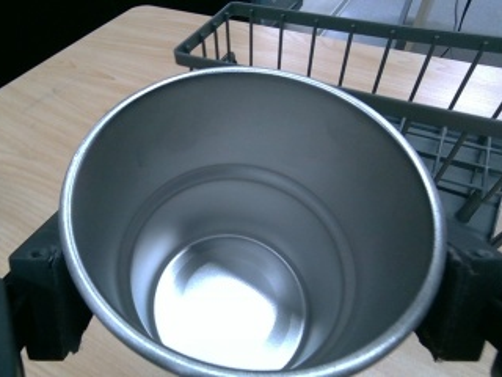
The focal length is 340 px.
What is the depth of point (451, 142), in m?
0.249
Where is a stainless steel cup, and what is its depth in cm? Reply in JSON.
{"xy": [253, 214], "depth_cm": 12.2}
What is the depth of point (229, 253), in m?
0.135
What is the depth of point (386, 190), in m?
0.076
